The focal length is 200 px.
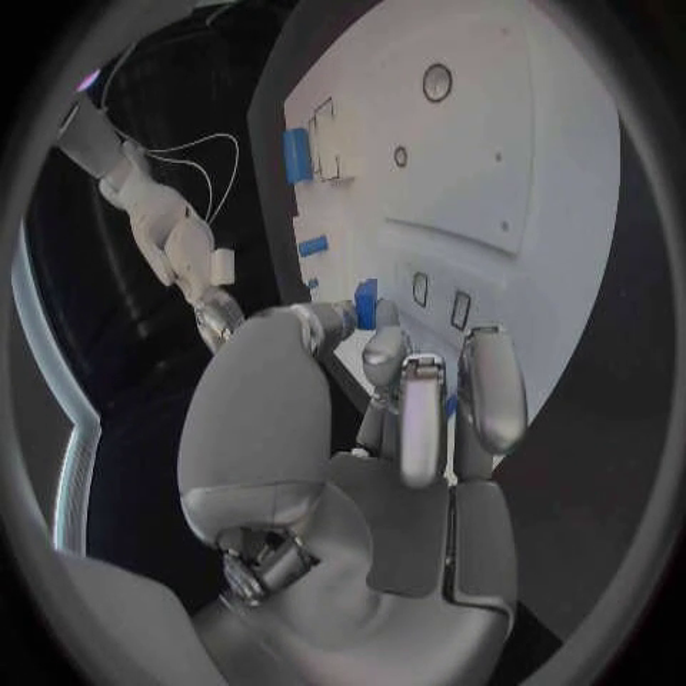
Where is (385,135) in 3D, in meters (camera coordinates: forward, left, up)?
(0.115, -0.029, 0.128)

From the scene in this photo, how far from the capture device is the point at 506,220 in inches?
3.02

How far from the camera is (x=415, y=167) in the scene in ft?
0.361

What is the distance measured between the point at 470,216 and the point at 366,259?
11.9 cm

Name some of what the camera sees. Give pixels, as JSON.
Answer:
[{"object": "block", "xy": [366, 302]}]

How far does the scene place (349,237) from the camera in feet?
0.692

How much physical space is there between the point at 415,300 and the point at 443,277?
3.6 cm

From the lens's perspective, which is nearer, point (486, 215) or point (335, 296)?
point (486, 215)

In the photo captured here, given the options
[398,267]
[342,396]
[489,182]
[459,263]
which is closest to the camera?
[489,182]

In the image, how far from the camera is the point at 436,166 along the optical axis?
3.84 inches

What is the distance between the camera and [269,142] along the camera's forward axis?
32.7cm

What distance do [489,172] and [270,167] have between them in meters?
0.473

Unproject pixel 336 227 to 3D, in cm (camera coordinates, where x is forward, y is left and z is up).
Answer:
(22.4, 1.3, 11.4)

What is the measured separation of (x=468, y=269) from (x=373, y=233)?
0.322 ft

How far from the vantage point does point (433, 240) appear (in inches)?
5.08

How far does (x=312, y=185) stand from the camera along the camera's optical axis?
0.241 meters

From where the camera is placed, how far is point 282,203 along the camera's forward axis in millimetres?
385
